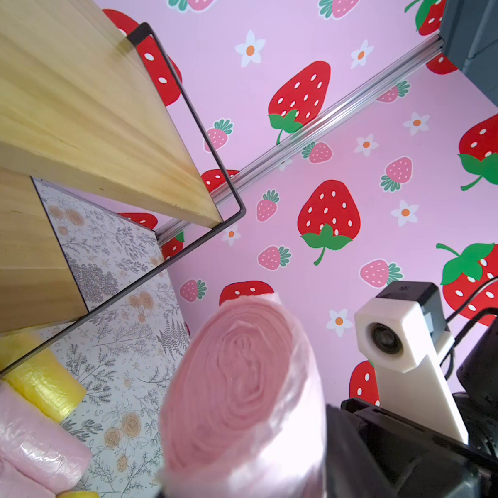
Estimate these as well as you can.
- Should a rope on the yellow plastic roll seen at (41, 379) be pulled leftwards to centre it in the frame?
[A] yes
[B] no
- [B]
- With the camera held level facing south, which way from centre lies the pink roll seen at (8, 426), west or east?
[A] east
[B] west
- [A]
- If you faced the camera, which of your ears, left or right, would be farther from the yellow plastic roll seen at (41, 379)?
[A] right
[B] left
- [B]
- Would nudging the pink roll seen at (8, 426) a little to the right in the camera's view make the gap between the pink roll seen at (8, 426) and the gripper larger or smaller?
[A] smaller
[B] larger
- [A]
